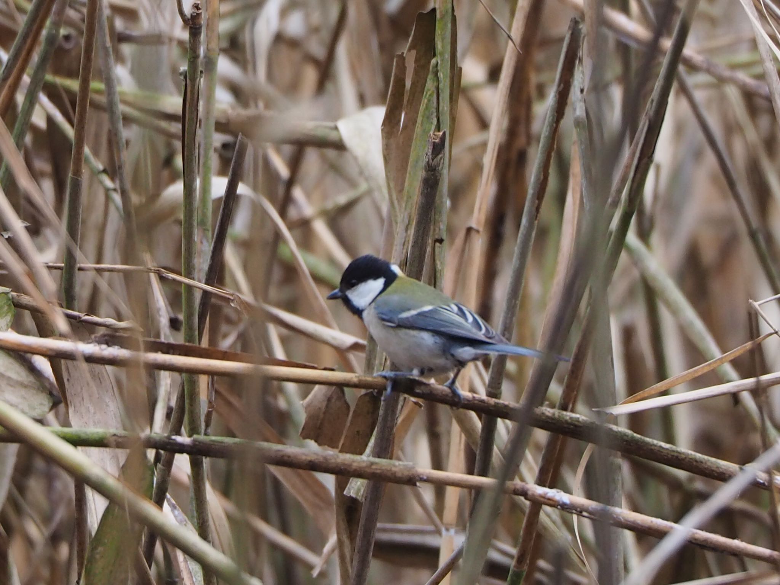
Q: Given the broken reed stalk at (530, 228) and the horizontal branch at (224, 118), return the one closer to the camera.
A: the broken reed stalk
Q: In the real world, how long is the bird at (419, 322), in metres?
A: 0.15 m
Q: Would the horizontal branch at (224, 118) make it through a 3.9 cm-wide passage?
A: yes
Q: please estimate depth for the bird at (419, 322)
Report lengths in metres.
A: 0.73 m
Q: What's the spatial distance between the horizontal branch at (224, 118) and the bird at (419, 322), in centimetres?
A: 21 cm
